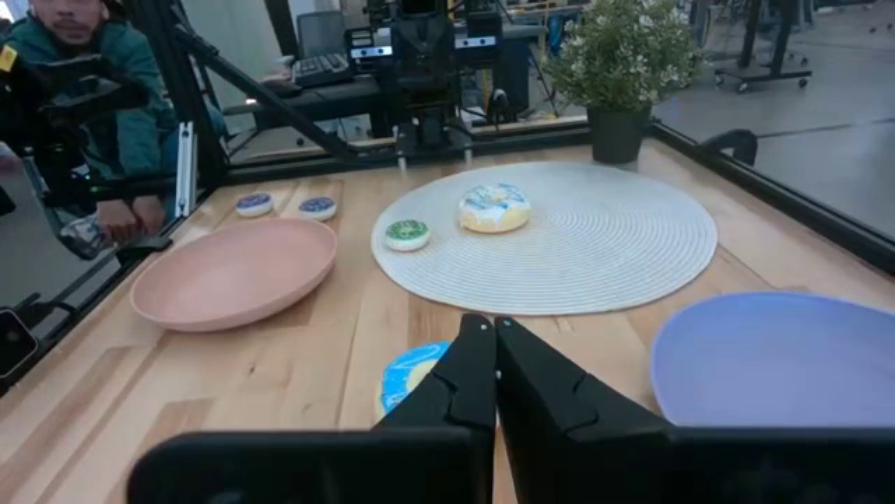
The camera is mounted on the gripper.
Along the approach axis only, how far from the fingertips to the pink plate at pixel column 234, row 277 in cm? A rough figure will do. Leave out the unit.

34

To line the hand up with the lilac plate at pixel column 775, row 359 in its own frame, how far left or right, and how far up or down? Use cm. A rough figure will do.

21 to the right, 11 down

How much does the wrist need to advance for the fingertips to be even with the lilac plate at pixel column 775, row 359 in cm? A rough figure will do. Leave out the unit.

16

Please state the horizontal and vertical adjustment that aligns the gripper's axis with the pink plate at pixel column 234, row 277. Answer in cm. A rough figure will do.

23 to the left, 13 down

